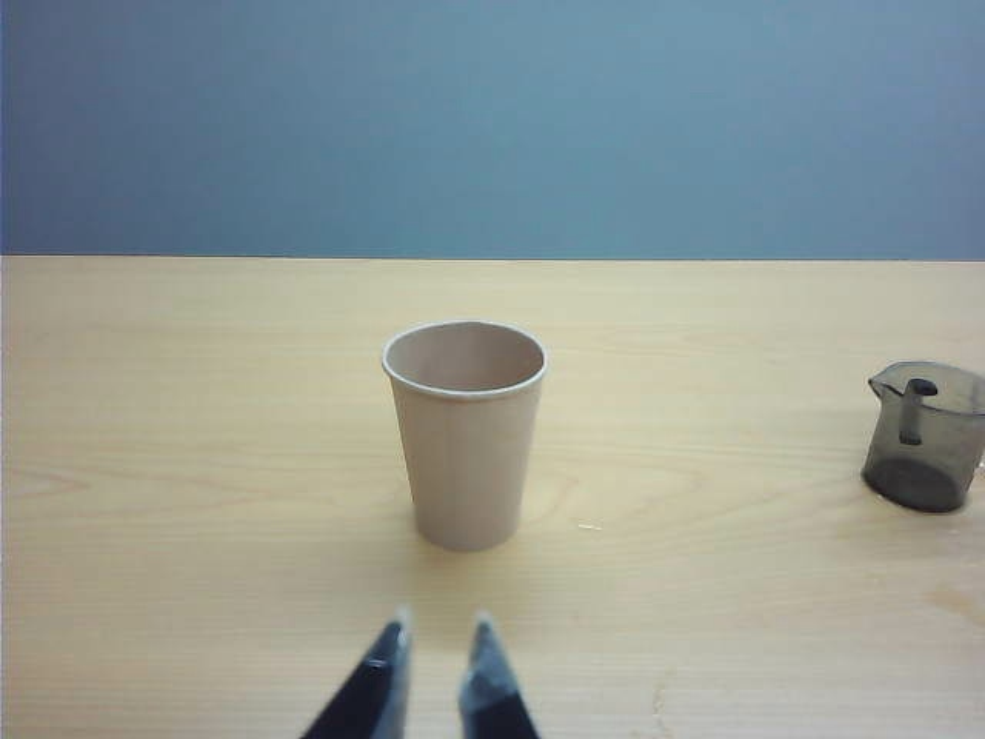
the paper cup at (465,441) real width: 6.0 cm.
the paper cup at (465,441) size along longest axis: 10.9 cm.
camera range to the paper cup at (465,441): 29.7 cm.
